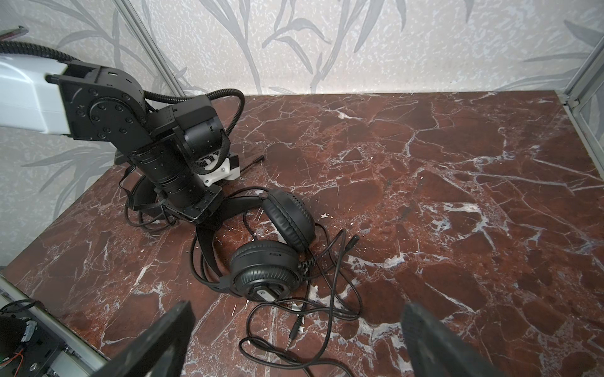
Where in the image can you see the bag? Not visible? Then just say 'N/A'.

N/A

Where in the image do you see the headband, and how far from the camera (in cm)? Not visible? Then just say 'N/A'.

(206, 248), 37.5 cm

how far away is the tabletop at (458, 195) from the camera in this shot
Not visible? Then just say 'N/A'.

36.5 cm

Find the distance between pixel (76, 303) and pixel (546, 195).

83.8 cm

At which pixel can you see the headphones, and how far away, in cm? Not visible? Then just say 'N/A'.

(264, 271), 25.3 cm

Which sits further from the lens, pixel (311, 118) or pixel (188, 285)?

pixel (311, 118)

